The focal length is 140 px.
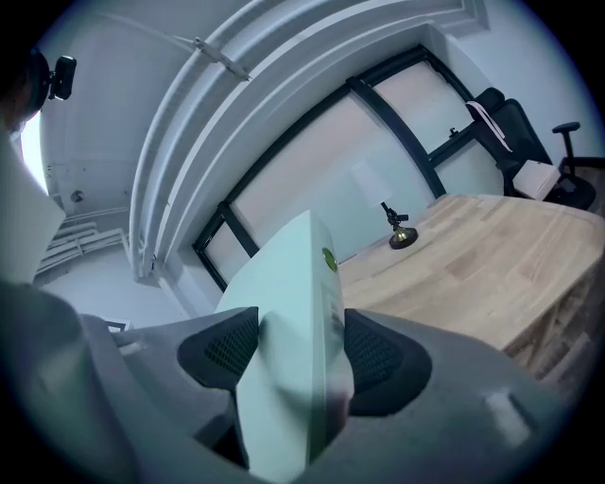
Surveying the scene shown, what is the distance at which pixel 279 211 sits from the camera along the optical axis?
1.233m

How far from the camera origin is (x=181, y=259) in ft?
4.960

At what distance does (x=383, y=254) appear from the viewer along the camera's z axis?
549 mm

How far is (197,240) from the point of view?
167.1 centimetres

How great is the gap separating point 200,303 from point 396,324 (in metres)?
2.331

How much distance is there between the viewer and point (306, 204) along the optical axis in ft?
3.740

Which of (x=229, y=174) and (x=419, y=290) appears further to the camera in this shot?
(x=229, y=174)

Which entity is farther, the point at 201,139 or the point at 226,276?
the point at 226,276

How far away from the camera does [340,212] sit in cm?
107.1

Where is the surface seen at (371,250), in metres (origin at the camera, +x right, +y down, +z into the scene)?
(0.345, 0.049, 0.667)

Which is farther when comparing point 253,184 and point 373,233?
point 253,184

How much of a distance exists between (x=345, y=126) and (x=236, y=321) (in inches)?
49.37

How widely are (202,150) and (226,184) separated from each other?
0.358 metres

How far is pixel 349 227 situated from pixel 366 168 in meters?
0.674

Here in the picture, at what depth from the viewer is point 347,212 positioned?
1055 mm

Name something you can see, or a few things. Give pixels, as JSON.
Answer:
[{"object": "little green round sticker", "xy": [328, 257]}]

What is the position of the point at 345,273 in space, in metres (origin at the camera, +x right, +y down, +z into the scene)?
(0.204, 0.156, 0.638)

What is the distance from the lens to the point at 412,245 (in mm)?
451
